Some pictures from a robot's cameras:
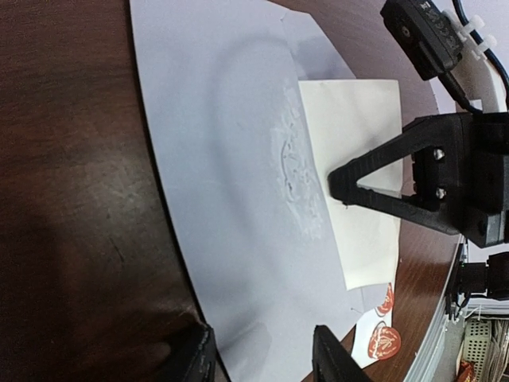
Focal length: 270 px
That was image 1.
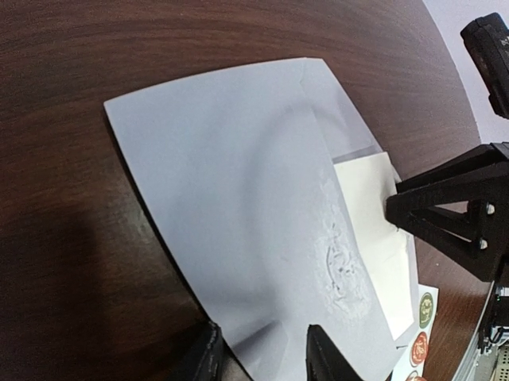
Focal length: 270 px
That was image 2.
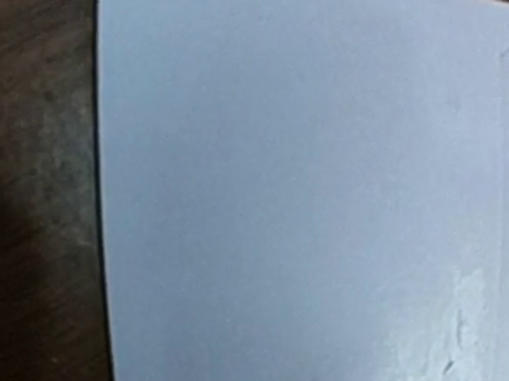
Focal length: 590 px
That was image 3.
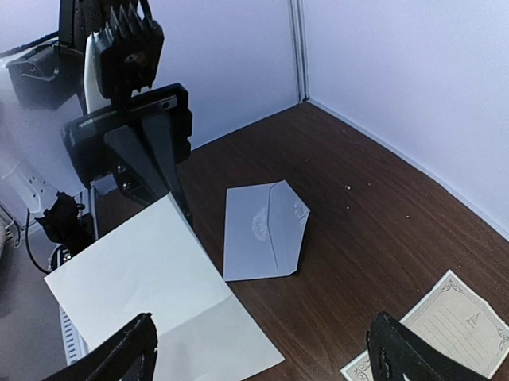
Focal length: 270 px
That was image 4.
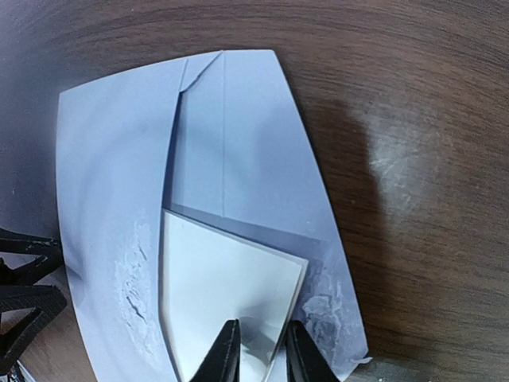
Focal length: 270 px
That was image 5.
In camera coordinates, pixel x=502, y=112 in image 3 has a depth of 132 mm.
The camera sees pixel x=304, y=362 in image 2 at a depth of 113 mm.
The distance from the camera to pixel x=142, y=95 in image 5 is 105 mm.
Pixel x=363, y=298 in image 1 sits 169 mm from the camera.
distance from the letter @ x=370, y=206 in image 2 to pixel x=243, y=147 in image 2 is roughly 87 mm
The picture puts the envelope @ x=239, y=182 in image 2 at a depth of 108 mm.
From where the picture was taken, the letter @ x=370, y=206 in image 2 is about 151 mm away.
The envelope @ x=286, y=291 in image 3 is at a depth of 110 mm.
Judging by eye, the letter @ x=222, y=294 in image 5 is 96 mm from the camera.
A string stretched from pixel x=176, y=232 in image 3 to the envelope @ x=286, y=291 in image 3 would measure 24 mm.
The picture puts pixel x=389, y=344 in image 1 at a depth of 181 mm.
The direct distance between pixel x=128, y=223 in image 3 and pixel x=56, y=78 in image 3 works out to 29 mm.
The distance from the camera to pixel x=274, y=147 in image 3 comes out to 112 mm.
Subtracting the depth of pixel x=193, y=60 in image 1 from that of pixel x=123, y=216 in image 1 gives -21 mm.
